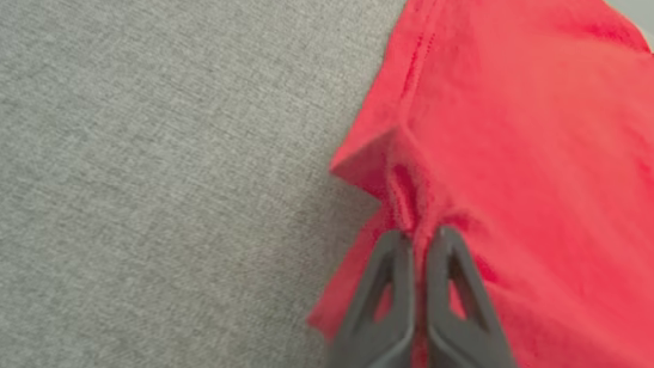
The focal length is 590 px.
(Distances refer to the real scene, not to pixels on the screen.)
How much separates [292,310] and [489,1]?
0.644ft

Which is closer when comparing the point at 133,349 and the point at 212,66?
the point at 133,349

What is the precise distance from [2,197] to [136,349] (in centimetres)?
5.0

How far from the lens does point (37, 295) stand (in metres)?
0.14

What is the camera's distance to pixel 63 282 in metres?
0.14

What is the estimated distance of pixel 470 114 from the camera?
0.22m

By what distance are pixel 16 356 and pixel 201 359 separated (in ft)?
0.13

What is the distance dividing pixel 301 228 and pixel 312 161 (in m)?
0.03

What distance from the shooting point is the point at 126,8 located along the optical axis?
200 millimetres

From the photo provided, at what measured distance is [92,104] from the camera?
17.3 cm

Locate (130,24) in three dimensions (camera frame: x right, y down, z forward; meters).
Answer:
(-0.062, -0.051, 0.197)

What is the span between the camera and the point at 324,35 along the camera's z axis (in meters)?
0.23

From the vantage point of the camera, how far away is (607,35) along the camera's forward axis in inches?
12.77

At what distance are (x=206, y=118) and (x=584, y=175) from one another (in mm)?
148

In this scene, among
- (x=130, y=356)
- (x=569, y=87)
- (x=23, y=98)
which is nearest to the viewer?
(x=130, y=356)

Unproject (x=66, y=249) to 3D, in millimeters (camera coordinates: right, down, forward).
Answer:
(-62, 16, 147)

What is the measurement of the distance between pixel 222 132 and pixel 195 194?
0.97 inches

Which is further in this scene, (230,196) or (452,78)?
(452,78)

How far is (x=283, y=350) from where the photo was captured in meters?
0.15

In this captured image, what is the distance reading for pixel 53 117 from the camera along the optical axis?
167mm

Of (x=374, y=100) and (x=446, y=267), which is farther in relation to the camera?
(x=374, y=100)

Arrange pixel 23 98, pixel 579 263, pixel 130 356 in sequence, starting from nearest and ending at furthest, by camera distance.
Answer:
pixel 130 356 → pixel 23 98 → pixel 579 263

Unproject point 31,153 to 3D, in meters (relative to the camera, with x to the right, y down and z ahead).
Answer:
(-0.075, -0.008, 0.159)
